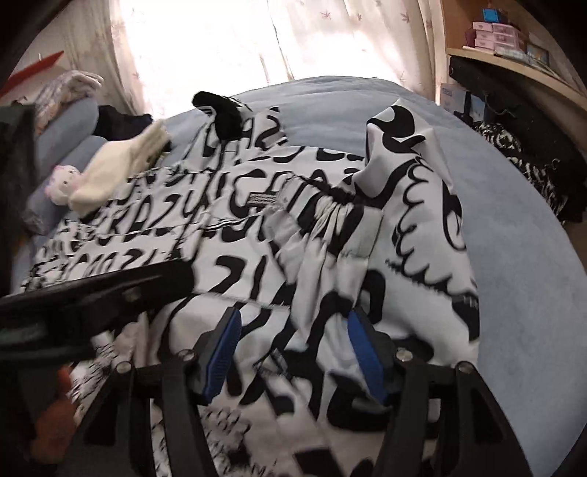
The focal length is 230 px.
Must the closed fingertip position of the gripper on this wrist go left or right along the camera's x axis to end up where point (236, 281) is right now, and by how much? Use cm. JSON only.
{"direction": "left", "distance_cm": 5.0}

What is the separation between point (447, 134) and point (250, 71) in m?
0.99

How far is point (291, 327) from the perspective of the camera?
0.478 feet

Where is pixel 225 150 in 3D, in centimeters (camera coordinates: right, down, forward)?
(-11.7, -17.5, 34.6)

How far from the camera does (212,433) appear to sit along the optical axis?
92mm

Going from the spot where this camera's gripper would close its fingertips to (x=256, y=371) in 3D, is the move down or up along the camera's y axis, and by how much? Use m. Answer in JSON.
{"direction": "down", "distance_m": 0.039}

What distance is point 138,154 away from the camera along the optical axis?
1.217 feet

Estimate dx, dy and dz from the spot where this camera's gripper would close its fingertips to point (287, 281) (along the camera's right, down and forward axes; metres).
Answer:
(-0.006, -0.015, 0.042)

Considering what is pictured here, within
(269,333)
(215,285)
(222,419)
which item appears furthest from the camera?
(215,285)

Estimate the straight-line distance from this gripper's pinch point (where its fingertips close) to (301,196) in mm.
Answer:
82

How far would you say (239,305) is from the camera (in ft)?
0.55

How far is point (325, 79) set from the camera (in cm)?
73.5

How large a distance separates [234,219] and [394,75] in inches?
42.09

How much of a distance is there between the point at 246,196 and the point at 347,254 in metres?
0.18

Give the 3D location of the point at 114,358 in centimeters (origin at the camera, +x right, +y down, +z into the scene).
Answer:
(-15.4, 9.1, 13.1)

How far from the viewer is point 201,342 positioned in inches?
3.27

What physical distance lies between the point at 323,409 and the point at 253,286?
10.9cm

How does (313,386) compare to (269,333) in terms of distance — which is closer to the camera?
(313,386)

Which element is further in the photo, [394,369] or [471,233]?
[471,233]

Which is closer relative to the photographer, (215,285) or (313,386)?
(313,386)

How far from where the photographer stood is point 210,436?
90 millimetres

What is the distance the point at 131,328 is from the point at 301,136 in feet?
1.25

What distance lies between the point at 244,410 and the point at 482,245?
0.770 ft

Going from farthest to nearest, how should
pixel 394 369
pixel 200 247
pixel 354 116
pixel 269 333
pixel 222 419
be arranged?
pixel 354 116, pixel 200 247, pixel 269 333, pixel 222 419, pixel 394 369

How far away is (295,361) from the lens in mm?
128

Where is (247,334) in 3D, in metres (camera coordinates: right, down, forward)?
(-0.032, 0.058, 0.149)

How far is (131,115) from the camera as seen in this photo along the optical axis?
34.88 inches
